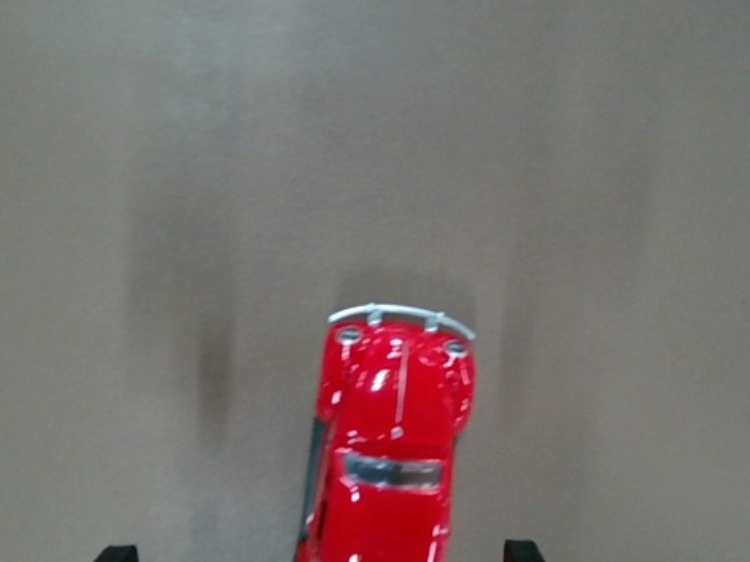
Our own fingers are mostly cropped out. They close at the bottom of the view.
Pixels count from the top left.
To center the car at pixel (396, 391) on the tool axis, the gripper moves 0.019m to the right and 0.044m up.
